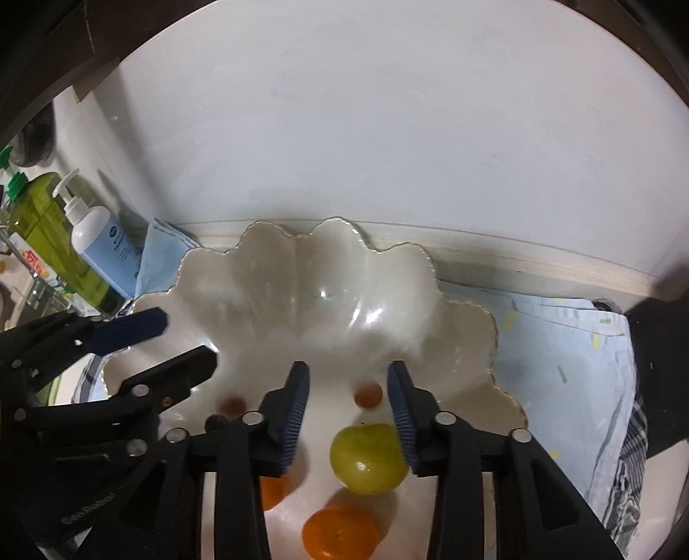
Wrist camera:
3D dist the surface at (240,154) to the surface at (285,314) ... 13.0 cm.
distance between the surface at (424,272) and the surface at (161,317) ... 16.8 cm.
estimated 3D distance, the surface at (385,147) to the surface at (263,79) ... 8.6 cm.
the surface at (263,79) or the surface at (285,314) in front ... The surface at (263,79).
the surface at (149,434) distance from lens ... 6.3 cm.
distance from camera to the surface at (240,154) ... 16.0 cm.
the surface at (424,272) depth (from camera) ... 16.4 cm.
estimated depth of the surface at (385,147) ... 14.3 cm.
